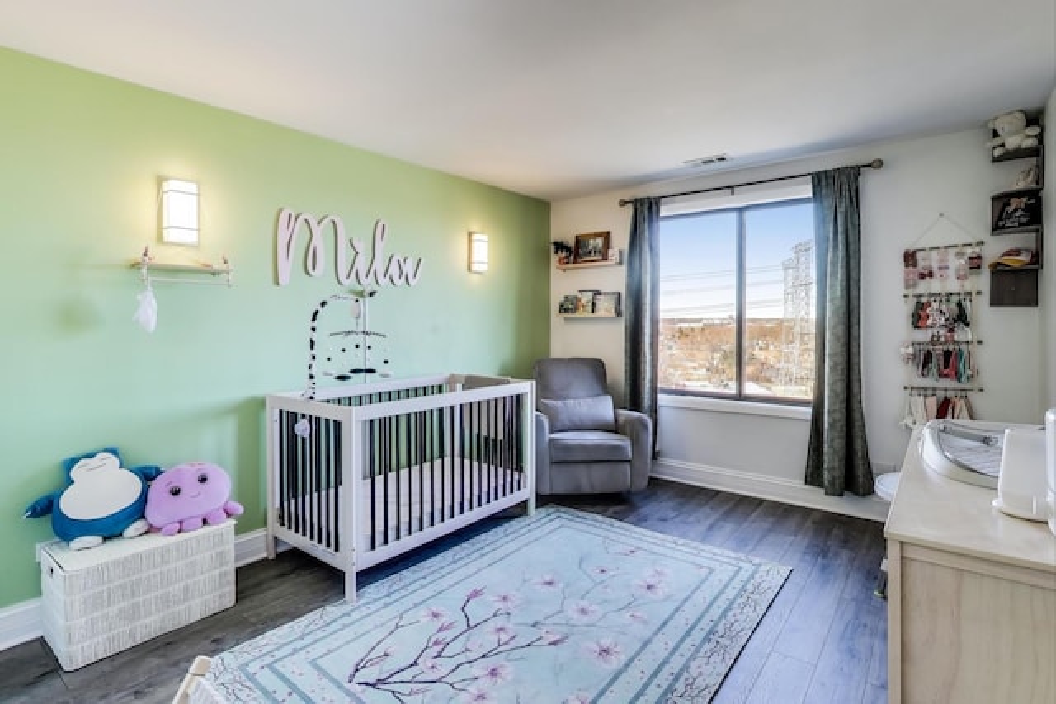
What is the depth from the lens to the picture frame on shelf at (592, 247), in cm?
447.3
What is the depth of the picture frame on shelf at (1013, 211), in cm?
276.4
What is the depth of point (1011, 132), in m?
2.705
